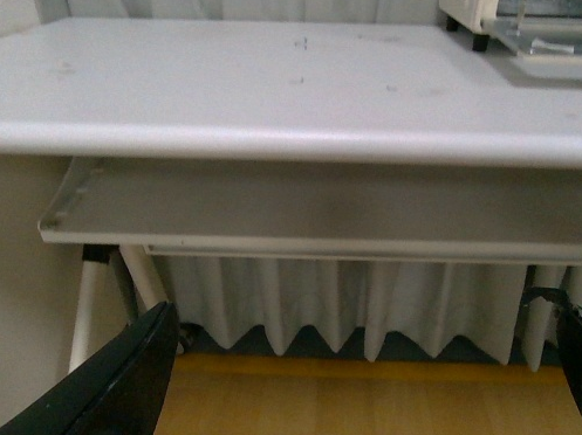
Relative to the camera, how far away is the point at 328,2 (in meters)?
0.70

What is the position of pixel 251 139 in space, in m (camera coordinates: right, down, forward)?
(-0.030, -0.060, 0.361)

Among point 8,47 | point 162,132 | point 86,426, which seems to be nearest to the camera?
point 86,426

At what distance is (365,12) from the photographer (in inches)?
27.98

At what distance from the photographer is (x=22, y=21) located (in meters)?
0.66

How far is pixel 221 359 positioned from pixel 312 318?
0.20 m

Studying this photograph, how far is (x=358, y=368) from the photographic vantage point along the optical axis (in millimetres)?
923

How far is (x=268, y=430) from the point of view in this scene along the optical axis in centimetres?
89.0

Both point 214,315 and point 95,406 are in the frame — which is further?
point 214,315

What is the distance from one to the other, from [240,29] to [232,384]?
649 millimetres

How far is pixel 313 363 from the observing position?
3.056ft

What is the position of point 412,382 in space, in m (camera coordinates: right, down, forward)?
(0.238, 0.324, 0.908)

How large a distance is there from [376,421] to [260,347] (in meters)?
0.26

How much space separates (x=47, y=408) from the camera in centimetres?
7.1

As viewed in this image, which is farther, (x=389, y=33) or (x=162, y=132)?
(x=389, y=33)

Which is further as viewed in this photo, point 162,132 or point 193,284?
point 193,284

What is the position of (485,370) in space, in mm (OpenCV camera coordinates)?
(385, 303, 909)

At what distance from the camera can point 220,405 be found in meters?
0.91

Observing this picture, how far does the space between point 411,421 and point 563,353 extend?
88.4cm

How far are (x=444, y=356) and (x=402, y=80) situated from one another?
0.64 meters

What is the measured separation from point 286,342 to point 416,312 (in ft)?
0.88

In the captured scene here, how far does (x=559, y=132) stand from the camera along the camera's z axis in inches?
14.23

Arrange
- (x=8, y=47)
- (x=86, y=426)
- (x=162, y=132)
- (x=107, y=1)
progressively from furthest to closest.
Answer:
1. (x=107, y=1)
2. (x=8, y=47)
3. (x=162, y=132)
4. (x=86, y=426)
